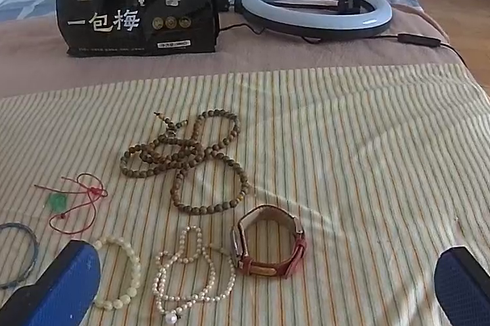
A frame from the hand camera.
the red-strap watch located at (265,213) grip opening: 2.2 in
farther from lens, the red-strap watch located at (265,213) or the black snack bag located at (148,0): the black snack bag
